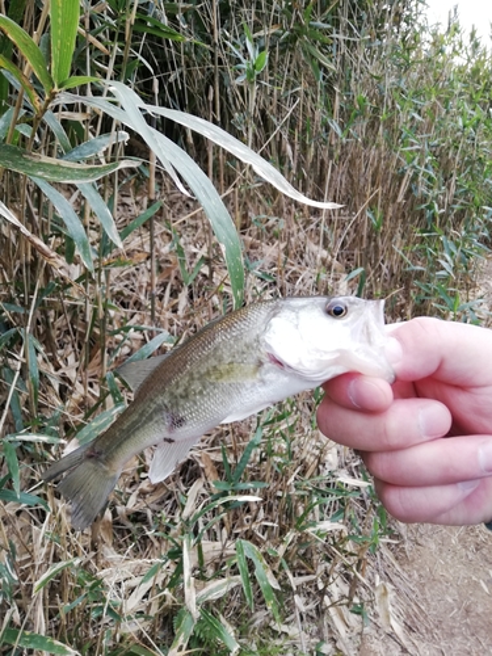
Prompt: Which one is closer up, the bamboo grass leaf near (189, 175) or the spot at pixel (488, 503)?
[a] the spot at pixel (488, 503)
[b] the bamboo grass leaf near (189, 175)
Response: b

Prompt: How far does the spot at pixel (113, 463) lie from the point of view of this shot?
[a] 57.6 centimetres
[b] 9.4 centimetres
[c] 31.4 centimetres
[d] 17.1 centimetres
Response: a

Prompt: depth of the spot at pixel (424, 482)
[a] 39.6 centimetres
[b] 135.4 centimetres
[c] 59.7 centimetres
[d] 89.9 centimetres
Response: c

Prompt: What's the range from the camera to the spot at pixel (255, 314)?
[a] 32.7 centimetres
[b] 20.0 centimetres
[c] 87.4 centimetres
[d] 53.4 centimetres
Response: d

Prompt: Please determine how far apart the bamboo grass leaf near (189, 175) and the spot at pixel (255, 314) are.
[a] 3.2 centimetres
[b] 1.9 centimetres
[c] 9.2 centimetres
[d] 5.4 centimetres
Response: c

